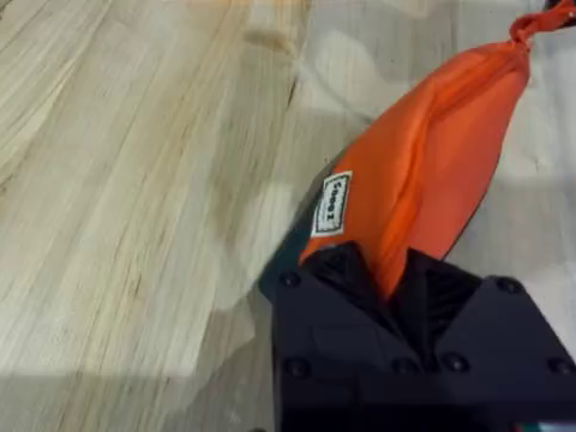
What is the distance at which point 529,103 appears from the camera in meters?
0.399

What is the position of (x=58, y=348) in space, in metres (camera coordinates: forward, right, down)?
(0.200, -0.109, 0.063)

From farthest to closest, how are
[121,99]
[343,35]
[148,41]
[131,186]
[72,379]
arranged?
1. [343,35]
2. [148,41]
3. [121,99]
4. [131,186]
5. [72,379]

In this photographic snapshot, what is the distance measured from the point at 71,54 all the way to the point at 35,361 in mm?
186

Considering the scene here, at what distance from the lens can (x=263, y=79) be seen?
31.1 cm

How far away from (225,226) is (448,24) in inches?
11.84

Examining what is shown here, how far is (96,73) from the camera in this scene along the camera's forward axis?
0.270 meters

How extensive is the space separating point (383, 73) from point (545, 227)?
0.170m

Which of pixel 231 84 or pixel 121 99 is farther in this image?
pixel 231 84

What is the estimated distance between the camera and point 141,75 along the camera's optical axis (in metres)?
0.280

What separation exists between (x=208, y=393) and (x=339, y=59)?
259mm

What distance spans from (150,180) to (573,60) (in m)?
0.435

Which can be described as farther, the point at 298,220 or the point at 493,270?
the point at 493,270

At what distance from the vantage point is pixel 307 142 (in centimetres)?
30.1

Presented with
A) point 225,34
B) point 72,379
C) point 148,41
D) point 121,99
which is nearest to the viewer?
point 72,379

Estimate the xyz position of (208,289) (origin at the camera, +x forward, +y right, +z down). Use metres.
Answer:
(0.236, -0.044, 0.040)

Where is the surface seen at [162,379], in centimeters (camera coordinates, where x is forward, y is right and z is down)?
(21.0, -6.1, 8.0)

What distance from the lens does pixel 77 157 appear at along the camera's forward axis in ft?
0.796

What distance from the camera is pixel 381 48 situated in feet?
1.203

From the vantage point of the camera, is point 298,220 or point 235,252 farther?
point 298,220

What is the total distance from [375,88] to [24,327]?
0.284m

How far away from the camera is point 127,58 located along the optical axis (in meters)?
0.282

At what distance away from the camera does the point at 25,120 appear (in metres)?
0.242
